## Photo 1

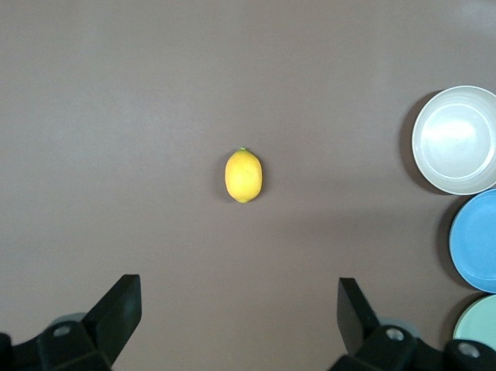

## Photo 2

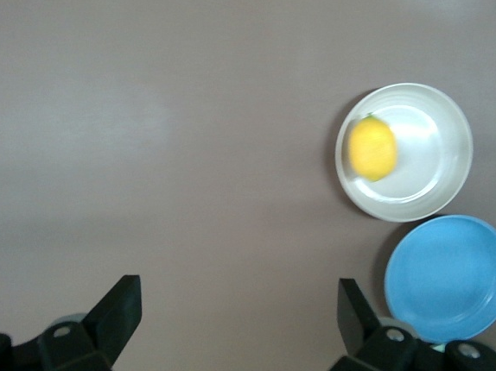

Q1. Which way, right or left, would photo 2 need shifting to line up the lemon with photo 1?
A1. left

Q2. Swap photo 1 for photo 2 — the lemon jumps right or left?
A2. right

